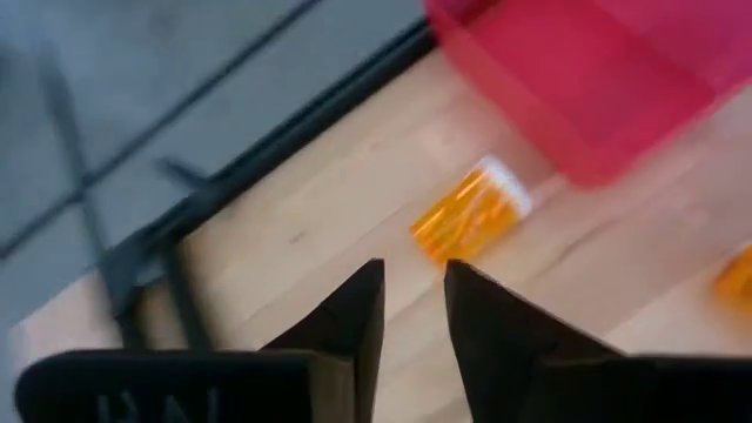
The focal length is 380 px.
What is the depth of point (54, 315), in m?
0.309
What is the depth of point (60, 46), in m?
1.920
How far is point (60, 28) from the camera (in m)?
1.971
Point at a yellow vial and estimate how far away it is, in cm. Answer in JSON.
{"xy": [487, 205], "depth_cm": 23.1}
